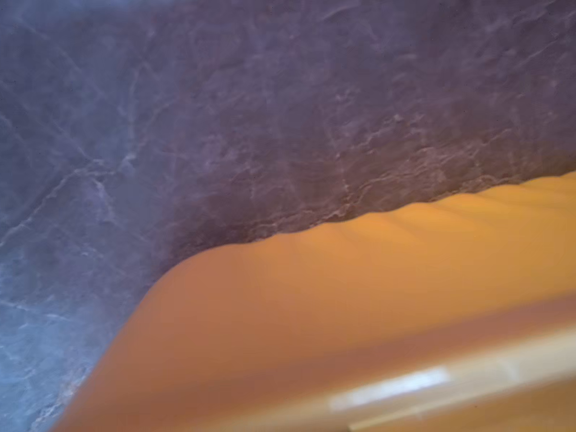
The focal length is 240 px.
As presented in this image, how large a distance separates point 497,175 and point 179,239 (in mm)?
121

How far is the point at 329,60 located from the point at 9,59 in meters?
0.089

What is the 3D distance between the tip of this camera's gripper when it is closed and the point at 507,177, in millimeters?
113

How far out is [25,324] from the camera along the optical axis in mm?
79

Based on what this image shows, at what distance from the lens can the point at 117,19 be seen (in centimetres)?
6.1

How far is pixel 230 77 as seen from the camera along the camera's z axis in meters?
0.071

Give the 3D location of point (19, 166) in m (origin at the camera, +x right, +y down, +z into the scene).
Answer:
(-0.081, -0.014, 0.065)

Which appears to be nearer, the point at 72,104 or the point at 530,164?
the point at 72,104

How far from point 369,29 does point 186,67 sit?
2.18 inches

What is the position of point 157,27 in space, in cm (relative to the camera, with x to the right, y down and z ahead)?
(-3.6, -4.9, 6.3)

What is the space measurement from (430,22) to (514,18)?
2.8cm

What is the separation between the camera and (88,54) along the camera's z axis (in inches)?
2.41

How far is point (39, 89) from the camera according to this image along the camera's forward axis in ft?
0.199

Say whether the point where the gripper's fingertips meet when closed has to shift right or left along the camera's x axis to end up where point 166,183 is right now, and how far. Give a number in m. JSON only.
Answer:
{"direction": "left", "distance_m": 0.030}

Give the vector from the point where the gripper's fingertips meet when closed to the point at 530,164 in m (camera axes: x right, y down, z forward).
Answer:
(0.102, -0.068, 0.007)

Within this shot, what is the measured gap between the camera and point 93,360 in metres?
0.089

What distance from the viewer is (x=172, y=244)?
8.2cm

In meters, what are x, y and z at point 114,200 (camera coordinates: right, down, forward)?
(-0.057, -0.005, 0.074)

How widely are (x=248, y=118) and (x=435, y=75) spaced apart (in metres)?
0.062

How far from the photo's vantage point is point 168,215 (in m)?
0.079

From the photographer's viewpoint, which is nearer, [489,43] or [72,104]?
[72,104]

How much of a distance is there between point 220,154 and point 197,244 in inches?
1.23

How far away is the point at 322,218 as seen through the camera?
9.1 centimetres

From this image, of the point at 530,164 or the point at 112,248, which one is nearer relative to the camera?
the point at 112,248
